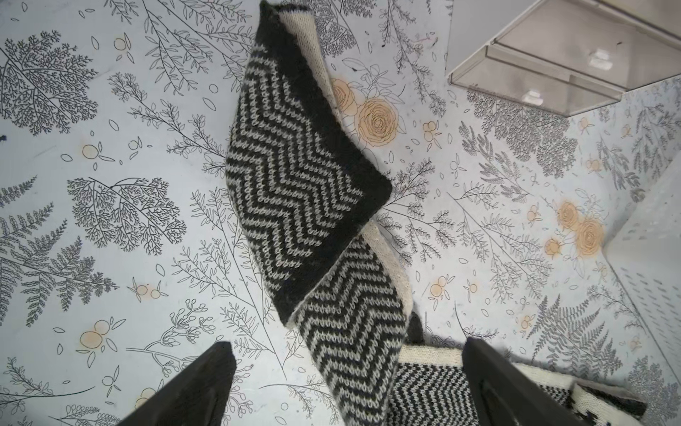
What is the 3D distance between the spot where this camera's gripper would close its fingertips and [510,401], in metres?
0.055

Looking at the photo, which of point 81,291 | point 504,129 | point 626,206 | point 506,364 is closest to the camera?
point 506,364

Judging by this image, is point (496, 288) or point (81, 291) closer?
point (81, 291)

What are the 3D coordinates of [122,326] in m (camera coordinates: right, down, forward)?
(-0.158, 0.076, 0.171)

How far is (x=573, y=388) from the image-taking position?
0.885 ft

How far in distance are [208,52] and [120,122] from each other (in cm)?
7.7

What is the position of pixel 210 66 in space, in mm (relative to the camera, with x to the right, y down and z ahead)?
(-99, -103, 178)

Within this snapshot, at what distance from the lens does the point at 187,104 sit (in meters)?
0.175

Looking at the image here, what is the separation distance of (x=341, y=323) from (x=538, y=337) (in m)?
0.242

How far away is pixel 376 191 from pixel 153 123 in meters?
0.170

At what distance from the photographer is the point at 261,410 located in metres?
0.195

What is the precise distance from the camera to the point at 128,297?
17.1 centimetres

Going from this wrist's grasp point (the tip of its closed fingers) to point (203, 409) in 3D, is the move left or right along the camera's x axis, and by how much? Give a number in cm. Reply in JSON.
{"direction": "left", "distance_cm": 4.5}

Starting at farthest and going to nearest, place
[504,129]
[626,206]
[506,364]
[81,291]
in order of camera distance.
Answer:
[626,206] > [504,129] > [81,291] > [506,364]

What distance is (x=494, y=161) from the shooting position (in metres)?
0.239

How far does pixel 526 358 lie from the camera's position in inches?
10.08

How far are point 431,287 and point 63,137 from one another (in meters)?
0.301

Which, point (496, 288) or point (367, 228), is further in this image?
point (496, 288)

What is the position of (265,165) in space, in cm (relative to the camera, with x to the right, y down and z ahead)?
(-5.7, -3.3, 17.3)

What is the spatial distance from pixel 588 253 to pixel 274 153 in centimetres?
35.4

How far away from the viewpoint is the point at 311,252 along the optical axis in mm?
172

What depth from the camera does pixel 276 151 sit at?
17.5 cm

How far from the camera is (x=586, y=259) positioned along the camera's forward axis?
0.891 ft

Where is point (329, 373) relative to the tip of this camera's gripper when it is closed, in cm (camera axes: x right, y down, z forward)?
(-1.0, 5.1, 6.7)

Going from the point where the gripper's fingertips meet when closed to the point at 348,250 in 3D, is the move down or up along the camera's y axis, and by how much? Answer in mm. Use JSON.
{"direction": "up", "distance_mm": 24}

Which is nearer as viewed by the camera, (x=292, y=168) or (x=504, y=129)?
(x=292, y=168)

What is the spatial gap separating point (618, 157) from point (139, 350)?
50.4cm
